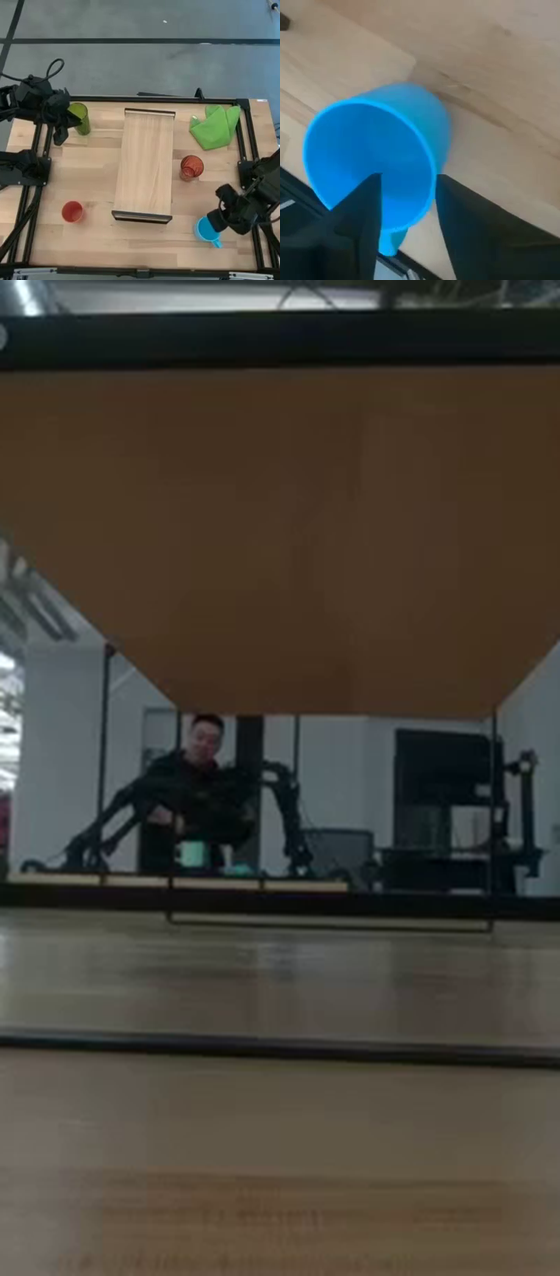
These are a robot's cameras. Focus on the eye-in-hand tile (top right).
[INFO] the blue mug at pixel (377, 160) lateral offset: left by 21 mm
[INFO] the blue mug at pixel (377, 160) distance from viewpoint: 210 mm
